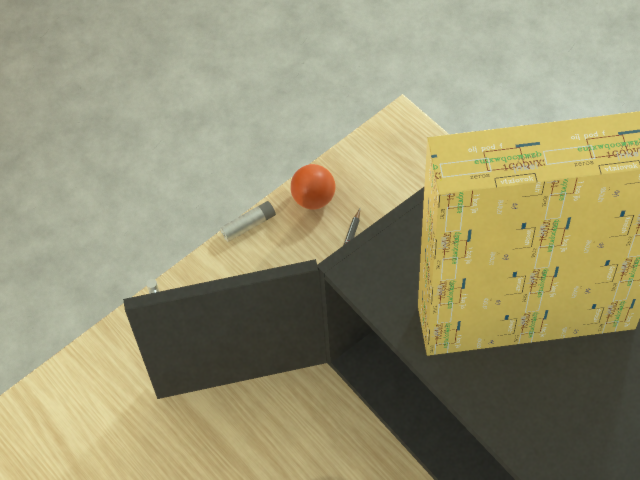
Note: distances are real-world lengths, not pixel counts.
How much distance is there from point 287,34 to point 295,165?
0.318 m

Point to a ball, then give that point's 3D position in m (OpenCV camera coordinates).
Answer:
(312, 186), at (-0.009, -0.066, 1.592)

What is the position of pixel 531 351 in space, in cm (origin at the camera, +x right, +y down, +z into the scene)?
(20.8, 11.0, 127.4)

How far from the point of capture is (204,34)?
2.610m

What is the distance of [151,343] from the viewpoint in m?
1.389

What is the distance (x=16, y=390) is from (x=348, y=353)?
394 mm

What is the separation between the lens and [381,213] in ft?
5.348

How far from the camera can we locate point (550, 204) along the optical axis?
1.055 metres

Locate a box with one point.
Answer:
[531, 233]

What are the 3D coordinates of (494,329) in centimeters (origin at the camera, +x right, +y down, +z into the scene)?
(16.8, 8.6, 124.3)

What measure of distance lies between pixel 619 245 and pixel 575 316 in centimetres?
13.2

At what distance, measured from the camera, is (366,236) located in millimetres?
1348

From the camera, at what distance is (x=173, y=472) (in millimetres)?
1466

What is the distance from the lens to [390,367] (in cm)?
150.8

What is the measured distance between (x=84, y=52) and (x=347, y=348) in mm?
1295

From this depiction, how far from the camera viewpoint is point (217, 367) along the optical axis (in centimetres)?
147.2

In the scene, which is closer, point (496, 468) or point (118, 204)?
point (496, 468)

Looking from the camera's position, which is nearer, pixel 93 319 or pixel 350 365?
pixel 350 365
